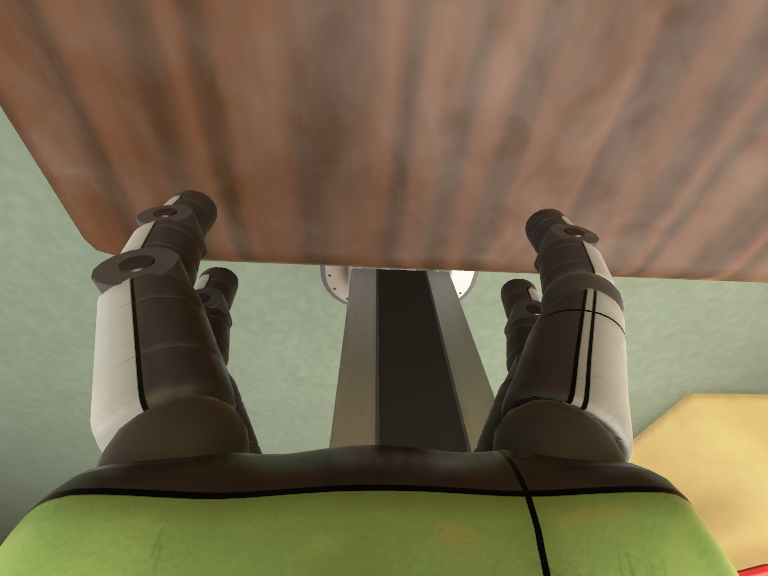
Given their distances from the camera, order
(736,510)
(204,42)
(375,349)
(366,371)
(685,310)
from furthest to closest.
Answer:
(736,510) > (685,310) > (375,349) > (366,371) > (204,42)

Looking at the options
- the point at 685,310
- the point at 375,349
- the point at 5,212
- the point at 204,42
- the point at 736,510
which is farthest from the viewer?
the point at 736,510

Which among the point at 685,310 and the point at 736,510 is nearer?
the point at 685,310

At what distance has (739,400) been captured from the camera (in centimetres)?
166.1

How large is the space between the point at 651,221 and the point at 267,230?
25.2 centimetres

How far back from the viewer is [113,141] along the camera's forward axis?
0.508 feet

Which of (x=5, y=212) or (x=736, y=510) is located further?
(x=736, y=510)

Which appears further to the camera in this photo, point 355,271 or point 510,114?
point 355,271

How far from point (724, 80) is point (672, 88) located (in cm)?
2.5

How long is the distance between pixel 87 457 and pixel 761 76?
3.217 meters

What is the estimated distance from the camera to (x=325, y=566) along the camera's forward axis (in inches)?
0.96

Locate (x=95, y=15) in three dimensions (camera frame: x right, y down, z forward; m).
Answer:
(-0.126, -0.119, 0.125)

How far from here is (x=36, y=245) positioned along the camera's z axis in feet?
3.379

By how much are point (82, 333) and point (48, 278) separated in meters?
0.307

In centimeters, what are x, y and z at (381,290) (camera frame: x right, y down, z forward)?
(-0.6, 0.6, 72.0)

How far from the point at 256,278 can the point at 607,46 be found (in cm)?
117.2

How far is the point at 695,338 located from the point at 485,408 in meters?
1.630

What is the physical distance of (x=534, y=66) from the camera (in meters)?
0.139

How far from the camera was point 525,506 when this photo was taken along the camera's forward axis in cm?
3.1

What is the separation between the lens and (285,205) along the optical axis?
0.178 m

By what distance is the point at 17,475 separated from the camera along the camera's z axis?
7.126ft

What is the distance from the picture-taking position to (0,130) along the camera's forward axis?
81.3 centimetres

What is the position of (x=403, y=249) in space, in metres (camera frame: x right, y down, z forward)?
(0.013, -0.027, 0.198)
